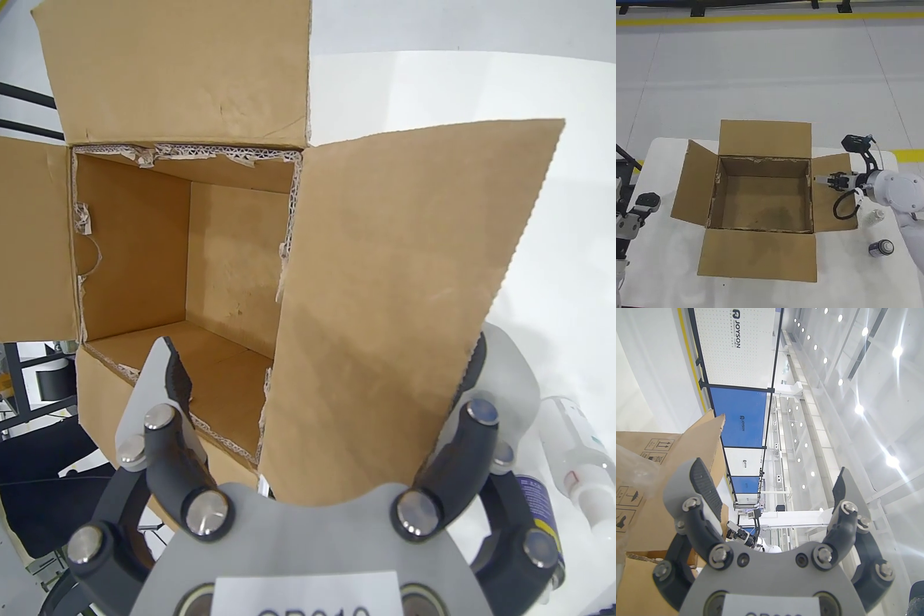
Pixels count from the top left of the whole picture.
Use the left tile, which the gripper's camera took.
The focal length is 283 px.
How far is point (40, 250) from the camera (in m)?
0.291
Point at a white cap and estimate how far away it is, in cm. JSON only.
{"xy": [598, 505], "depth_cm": 15.1}
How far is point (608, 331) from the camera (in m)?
0.224
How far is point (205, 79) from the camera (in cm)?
16.6
